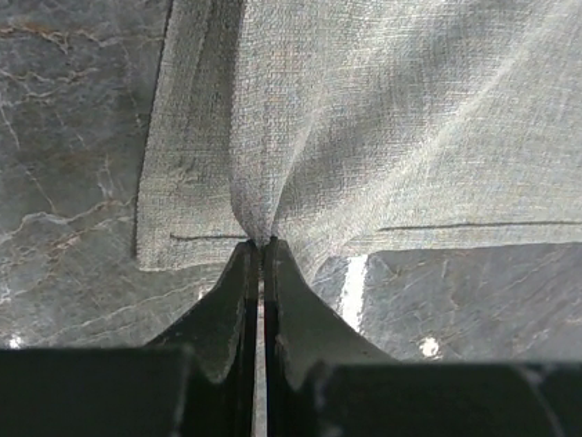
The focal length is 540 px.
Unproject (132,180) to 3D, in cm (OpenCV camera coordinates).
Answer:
(-4.7, -1.1, 15.8)

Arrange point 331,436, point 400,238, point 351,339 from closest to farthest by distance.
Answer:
point 331,436 → point 351,339 → point 400,238

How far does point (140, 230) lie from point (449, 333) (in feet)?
0.564

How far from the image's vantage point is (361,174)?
0.160 meters

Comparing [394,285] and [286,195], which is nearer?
[286,195]

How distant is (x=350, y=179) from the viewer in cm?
15.9

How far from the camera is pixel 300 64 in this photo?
0.138 meters

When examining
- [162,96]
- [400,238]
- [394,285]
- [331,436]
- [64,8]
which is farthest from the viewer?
[394,285]

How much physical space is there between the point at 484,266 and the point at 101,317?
6.64 inches

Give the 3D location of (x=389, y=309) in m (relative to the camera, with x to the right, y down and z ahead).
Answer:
(0.043, 0.039, 0.242)

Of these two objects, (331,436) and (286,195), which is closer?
(331,436)

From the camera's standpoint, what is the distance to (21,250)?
0.510ft

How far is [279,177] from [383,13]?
5.3 cm

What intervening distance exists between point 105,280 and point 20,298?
26 millimetres

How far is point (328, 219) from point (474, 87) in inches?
2.41

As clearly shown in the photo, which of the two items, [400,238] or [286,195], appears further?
[400,238]

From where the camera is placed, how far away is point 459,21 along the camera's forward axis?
0.156 metres

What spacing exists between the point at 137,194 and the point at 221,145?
0.097ft

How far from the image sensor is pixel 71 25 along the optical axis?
128mm

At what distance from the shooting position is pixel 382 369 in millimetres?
35

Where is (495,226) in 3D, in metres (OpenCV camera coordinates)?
(0.084, 0.003, 0.227)

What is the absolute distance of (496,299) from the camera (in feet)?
0.896

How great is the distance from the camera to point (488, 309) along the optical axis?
0.900ft
